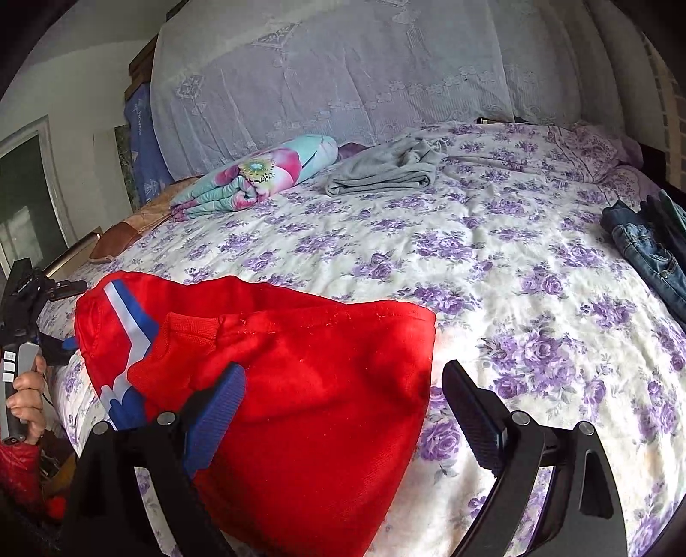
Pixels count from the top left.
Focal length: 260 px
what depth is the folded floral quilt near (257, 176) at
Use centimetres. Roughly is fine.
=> 54
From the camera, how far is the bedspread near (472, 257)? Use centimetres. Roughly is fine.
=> 24
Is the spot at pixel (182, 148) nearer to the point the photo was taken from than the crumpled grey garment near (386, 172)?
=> Nope.
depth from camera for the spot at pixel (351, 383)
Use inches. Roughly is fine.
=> 5
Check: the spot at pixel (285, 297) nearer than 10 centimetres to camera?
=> Nope.
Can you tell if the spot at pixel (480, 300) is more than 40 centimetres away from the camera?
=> Nope.
